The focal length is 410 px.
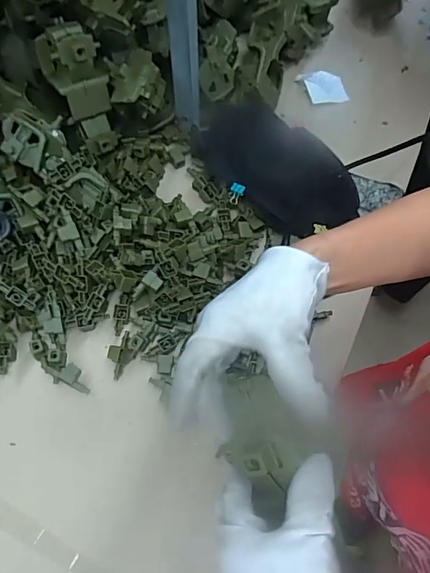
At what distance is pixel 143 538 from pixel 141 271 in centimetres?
35.9

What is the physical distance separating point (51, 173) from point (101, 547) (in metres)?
0.496

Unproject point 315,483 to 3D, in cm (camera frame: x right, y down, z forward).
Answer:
(6.3, 12.5, 24.3)

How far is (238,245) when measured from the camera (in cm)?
61.3

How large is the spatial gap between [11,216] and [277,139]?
38.4cm

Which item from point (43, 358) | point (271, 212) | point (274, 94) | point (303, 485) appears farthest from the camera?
point (274, 94)

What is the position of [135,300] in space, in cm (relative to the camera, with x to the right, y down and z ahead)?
(-11.4, 2.5, 59.6)

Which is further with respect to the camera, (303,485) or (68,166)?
(68,166)

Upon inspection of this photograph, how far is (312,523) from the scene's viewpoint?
22.5 cm

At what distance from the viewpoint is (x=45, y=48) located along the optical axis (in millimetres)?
612

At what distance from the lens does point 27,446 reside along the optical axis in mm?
513

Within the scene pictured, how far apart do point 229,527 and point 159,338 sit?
13.74 inches

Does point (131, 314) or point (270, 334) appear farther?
point (131, 314)

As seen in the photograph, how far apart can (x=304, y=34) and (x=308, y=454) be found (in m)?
0.764

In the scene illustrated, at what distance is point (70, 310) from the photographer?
0.581m

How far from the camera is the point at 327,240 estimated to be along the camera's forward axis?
32.0 centimetres

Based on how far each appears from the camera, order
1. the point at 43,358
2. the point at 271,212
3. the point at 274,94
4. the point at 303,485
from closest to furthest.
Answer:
the point at 303,485, the point at 43,358, the point at 271,212, the point at 274,94

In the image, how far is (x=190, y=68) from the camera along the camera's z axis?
65.8cm

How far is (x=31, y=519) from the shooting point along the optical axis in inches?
18.53

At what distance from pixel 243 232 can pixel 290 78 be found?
1.180 feet

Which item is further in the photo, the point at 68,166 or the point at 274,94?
the point at 274,94

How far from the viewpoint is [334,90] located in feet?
2.648

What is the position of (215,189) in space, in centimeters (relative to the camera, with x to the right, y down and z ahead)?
(0.0, -14.2, 68.6)
